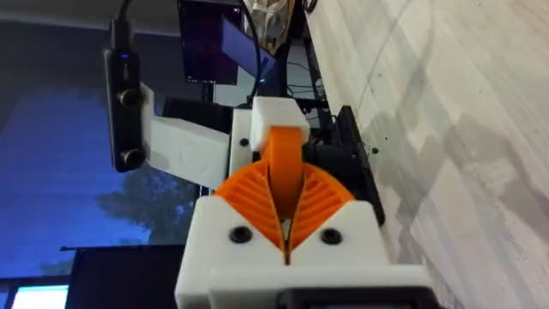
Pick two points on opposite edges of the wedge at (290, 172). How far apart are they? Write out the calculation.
Physical size ≈ 2.0 cm
Opposite edges: (268, 174), (304, 171)
Size in the image = √((304 − 268)² + (174 − 171)²) = 36 px
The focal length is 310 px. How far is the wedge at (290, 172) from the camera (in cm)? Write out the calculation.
Distance = focal length × physical size / size in the image = 310 × 2.0 / 36 = 17.2 cm
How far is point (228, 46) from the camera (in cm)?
105.9
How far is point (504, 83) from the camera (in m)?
0.23
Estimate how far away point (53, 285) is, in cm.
167.7
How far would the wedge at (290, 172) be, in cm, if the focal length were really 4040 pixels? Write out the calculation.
Distance = focal length × physical size / size in the image = 4040 × 2.0 / 36 = 224.4 cm
